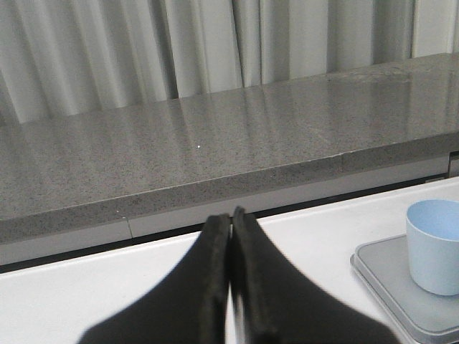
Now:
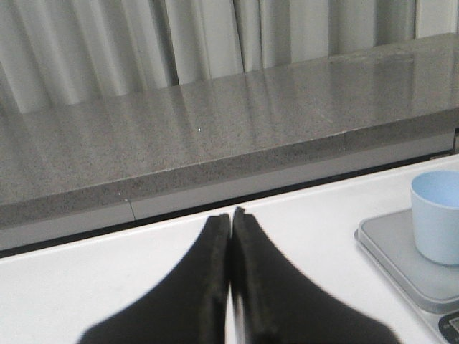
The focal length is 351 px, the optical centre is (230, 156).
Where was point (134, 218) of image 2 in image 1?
[131, 236]
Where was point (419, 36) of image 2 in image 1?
[415, 56]
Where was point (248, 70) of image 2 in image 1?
[247, 85]
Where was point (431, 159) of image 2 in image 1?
[426, 182]
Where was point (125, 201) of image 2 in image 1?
[123, 218]
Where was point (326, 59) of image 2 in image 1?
[324, 77]
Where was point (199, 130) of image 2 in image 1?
[198, 147]
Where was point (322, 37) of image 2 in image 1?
[320, 54]
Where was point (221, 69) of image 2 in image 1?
[220, 83]
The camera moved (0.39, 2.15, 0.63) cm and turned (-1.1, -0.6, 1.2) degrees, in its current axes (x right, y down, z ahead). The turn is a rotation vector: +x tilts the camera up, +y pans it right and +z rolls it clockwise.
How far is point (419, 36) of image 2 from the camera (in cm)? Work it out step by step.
Match in image 1: (415, 56)
Lens distortion: small
Corrected for the turn = (415, 56) rotated by (1.1, 0.6, -1.2) degrees = (419, 44)
Shift in y = 44 - 36 = 8 px, too small to triangulate
Depth by eye ≈ 121.0 cm
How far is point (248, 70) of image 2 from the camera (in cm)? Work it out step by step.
Match in image 1: (247, 85)
Lens distortion: small
Corrected for the turn = (247, 85) rotated by (1.1, 0.6, -1.2) degrees = (249, 78)
Shift in y = 78 - 70 = 8 px, too small to triangulate
Depth by eye ≈ 117.0 cm
